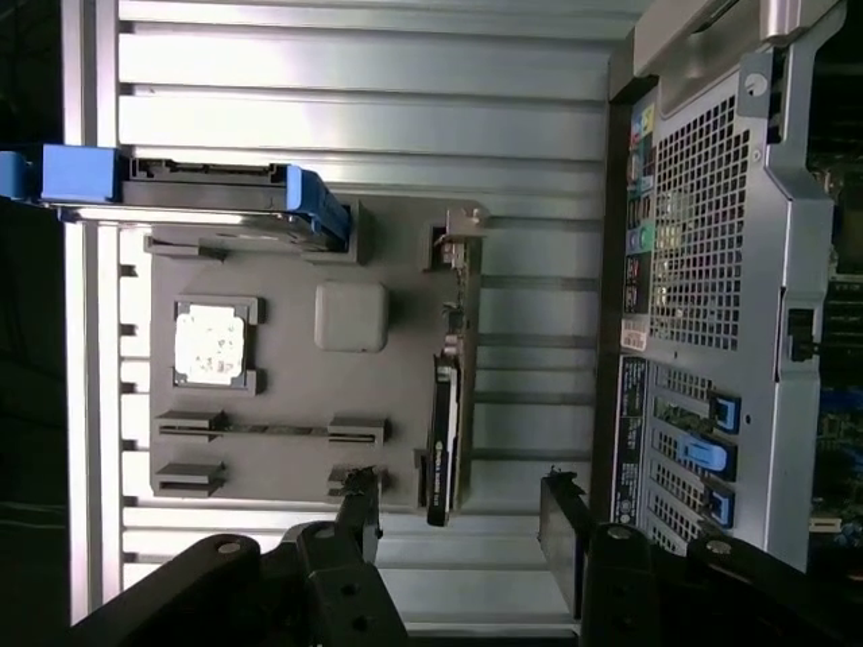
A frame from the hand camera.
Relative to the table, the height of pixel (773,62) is 0.151m.
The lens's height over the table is 0.359m.
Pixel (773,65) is 0.151m above the table.
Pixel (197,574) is 0.276m above the table.
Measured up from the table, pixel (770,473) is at 0.168m.
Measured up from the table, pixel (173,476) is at 0.031m.
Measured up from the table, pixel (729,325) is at 0.136m.
